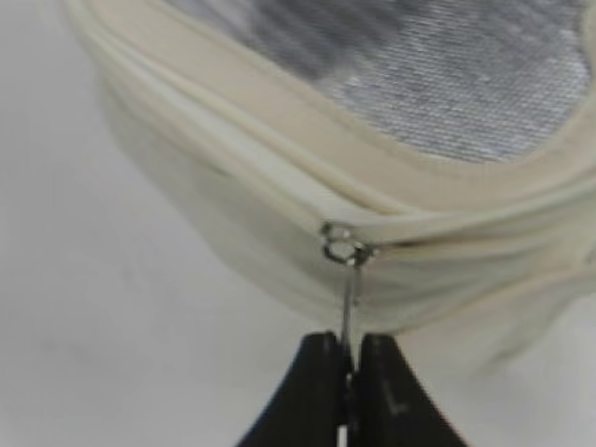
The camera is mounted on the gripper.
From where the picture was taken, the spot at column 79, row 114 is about 0.266 m away.
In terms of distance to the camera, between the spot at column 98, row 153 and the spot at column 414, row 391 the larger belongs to the spot at column 98, row 153.
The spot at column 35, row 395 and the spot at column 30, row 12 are 0.182 m apart.
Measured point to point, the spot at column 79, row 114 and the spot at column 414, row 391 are 0.210 m apart.
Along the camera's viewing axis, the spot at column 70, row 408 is 0.191 m out.
